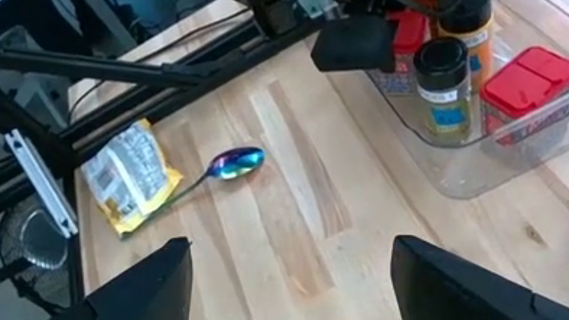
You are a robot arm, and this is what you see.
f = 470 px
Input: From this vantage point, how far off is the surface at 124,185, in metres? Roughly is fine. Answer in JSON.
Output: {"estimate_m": 0.56}
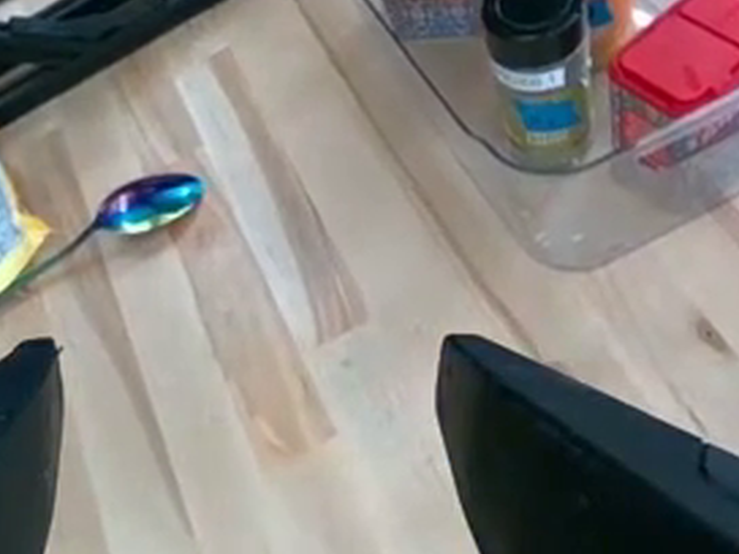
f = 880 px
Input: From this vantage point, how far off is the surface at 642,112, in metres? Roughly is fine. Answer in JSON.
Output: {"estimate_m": 0.42}
